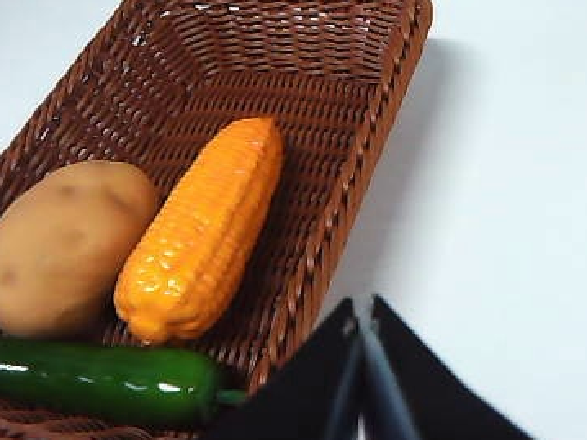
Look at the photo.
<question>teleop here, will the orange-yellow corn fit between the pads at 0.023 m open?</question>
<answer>nope</answer>
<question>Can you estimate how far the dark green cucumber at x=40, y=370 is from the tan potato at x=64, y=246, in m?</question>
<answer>0.053</answer>
